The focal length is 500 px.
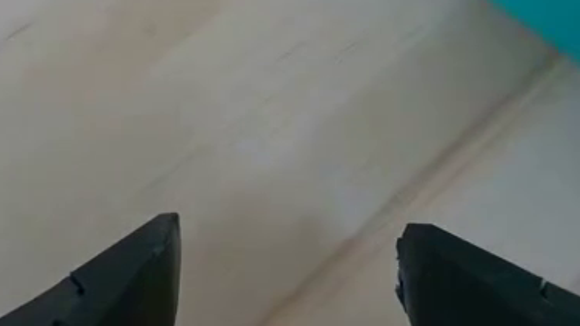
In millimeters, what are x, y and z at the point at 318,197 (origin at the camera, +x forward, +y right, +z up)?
(149, 8, -10)

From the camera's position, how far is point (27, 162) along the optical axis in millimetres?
134

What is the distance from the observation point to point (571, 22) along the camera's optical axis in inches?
5.87

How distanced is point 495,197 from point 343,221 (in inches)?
1.91

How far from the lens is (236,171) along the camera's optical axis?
0.475 feet

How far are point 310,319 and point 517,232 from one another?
6.9 cm

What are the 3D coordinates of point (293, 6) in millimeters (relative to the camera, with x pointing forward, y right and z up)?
(152, 1, 47)

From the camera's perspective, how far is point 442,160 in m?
0.157

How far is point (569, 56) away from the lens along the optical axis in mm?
166

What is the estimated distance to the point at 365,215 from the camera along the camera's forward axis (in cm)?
15.1

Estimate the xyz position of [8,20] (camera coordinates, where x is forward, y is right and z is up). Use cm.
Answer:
(13.6, -8.1, 4.1)

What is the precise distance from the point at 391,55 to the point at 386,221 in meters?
0.051

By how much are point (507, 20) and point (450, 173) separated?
0.053m

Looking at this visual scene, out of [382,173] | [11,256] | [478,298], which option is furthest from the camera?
[382,173]

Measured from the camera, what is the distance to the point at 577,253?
16.3cm

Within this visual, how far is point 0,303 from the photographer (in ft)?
0.429

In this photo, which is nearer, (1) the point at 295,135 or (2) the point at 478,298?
(2) the point at 478,298

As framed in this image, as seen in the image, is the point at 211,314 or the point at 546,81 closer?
the point at 211,314

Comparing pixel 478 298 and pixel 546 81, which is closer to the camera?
pixel 478 298

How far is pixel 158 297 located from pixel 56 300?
0.021 metres

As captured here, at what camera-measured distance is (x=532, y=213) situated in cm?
16.1

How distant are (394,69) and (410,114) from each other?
15 mm

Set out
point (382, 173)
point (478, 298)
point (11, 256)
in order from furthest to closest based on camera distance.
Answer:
point (382, 173) → point (11, 256) → point (478, 298)
